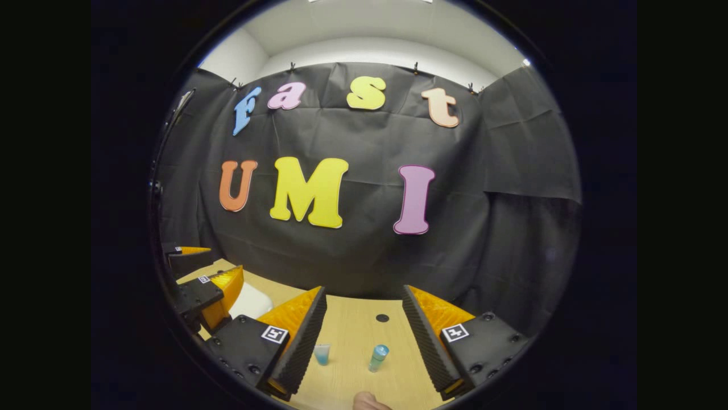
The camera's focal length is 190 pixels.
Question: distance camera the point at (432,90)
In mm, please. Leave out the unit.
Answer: 690

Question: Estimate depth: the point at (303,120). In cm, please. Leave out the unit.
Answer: 72

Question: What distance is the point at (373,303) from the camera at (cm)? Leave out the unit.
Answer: 77

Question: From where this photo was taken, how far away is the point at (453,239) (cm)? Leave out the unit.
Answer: 78

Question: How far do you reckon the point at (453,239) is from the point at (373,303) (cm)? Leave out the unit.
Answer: 49

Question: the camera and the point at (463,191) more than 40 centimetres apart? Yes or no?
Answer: Yes

